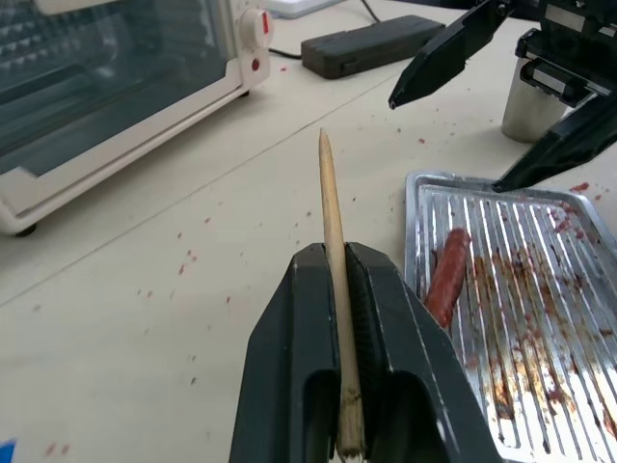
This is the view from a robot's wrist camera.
**Please give distance of the sausage @ (x=446, y=274) from the spot at (x=178, y=275). Report lengths in centimeters. Roughly is fine. Use a full sentence.**
In the real scene, the sausage @ (x=446, y=274) and the spot at (x=178, y=275) are separated by 17 cm, point to point.

**Is the sausage @ (x=446, y=274) more than 55 cm from where the picture was taken? Reply YES or NO.**
NO

**What's the distance from my viewpoint to the spot at (x=155, y=113) in centimeters? Roughly is fine. Use a full sentence.**
The estimated depth of the spot at (x=155, y=113) from the camera is 33 cm.

**Find the depth of the spot at (x=565, y=78). Report lengths in centimeters. Roughly is fine. Tell me briefly.**
The spot at (x=565, y=78) sits 21 cm from the camera.

**Measure how far the spot at (x=565, y=78) and the spot at (x=538, y=290) are from each other. Report lengths in centimeters. Roughly is fine. Use a full sentence.**
The distance of the spot at (x=565, y=78) from the spot at (x=538, y=290) is about 12 cm.

**What distance separates the spot at (x=298, y=22) from the camera in centimeters? Roughly is fine. Use a full sentence.**
From the lens, the spot at (x=298, y=22) is about 66 cm away.

**Quick one: depth of the spot at (x=362, y=97) in centimeters? Roughly is fine. Use a full sentence.**
The distance between the lens and the spot at (x=362, y=97) is 44 cm.

